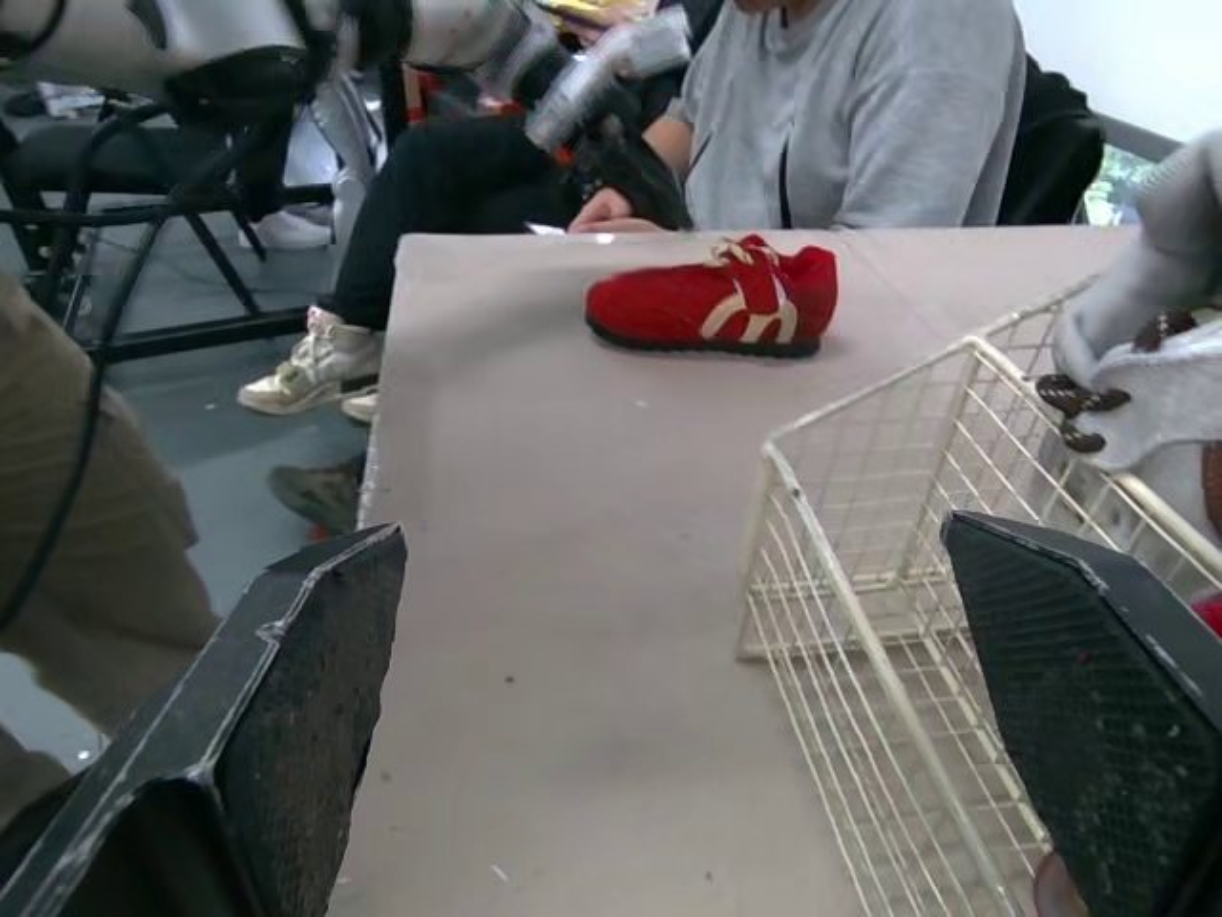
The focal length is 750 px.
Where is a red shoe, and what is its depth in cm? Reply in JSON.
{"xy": [753, 300], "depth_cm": 47.0}
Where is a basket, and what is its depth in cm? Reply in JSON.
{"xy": [854, 621], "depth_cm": 20.0}
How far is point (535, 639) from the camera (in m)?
0.308
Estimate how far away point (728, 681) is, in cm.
29.5
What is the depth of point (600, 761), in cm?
26.6
